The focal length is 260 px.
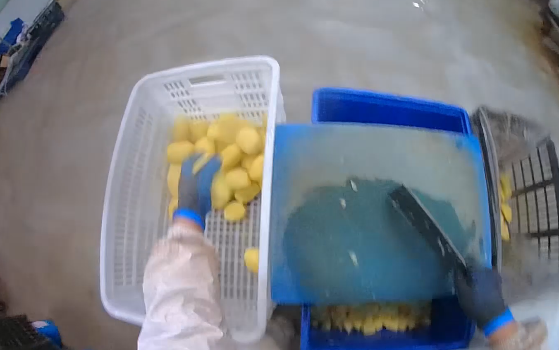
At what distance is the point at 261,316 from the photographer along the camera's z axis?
1.284ft

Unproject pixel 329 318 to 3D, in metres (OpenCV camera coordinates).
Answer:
(0.124, 0.363, 0.569)

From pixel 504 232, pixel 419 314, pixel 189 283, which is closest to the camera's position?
pixel 189 283

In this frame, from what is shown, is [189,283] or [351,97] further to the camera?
[351,97]

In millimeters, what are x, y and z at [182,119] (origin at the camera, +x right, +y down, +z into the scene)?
(-310, -185, 768)

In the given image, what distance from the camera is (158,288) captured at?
10.54 inches

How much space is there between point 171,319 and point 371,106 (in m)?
0.550

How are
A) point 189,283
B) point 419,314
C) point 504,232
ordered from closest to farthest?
point 189,283 < point 419,314 < point 504,232

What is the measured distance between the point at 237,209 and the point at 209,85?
363 millimetres

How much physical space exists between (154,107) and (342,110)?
521 mm

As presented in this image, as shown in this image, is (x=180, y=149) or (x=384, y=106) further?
(x=180, y=149)

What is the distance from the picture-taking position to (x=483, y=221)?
0.403 metres

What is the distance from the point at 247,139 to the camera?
2.340 feet

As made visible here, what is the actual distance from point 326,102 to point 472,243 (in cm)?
43.6

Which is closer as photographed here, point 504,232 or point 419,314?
point 419,314

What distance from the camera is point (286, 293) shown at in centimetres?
41.5

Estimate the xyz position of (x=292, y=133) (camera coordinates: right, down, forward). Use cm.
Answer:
(2.4, -8.0, 48.9)

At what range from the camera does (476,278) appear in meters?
0.280

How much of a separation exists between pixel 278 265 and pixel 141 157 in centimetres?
47.7

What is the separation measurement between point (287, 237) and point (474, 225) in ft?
1.268

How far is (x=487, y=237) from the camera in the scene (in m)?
0.391

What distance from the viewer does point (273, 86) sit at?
0.515 meters

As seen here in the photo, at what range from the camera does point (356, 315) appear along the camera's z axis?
537 mm
